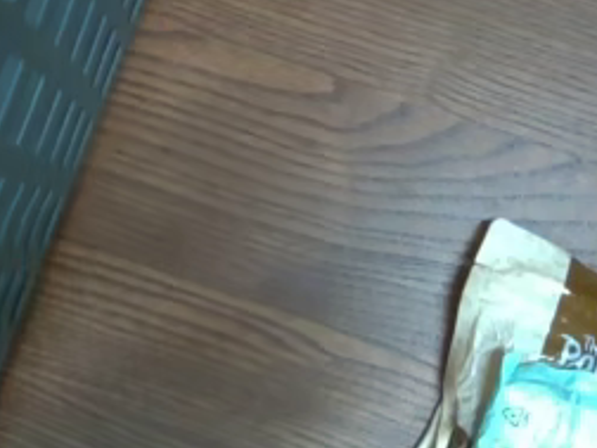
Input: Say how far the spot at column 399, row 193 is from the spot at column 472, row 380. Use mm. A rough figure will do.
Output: 101mm
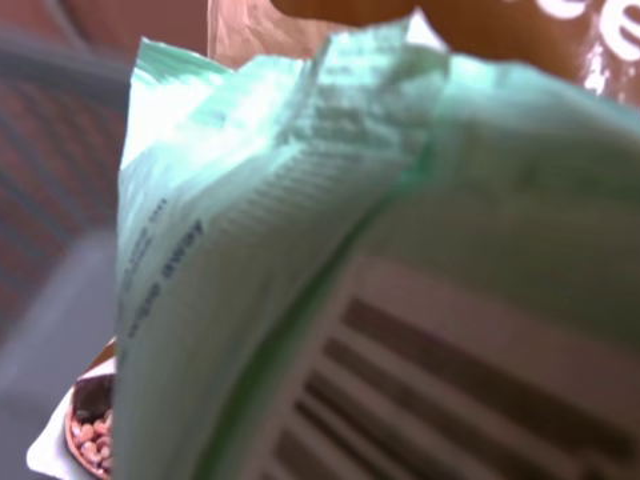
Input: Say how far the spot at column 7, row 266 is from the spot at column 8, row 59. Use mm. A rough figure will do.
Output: 202mm
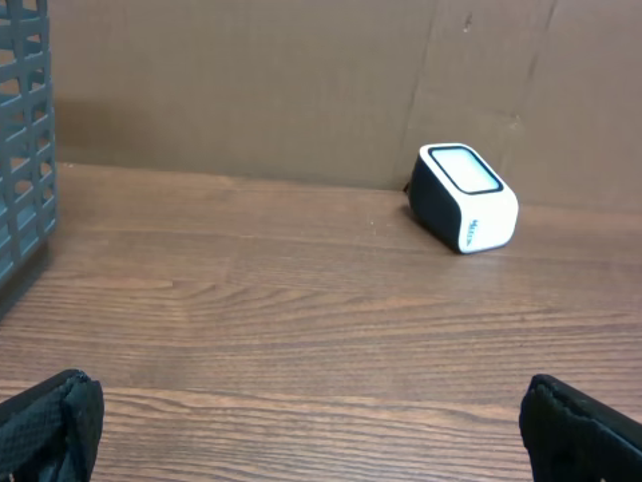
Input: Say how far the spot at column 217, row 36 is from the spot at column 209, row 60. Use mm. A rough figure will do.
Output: 31mm
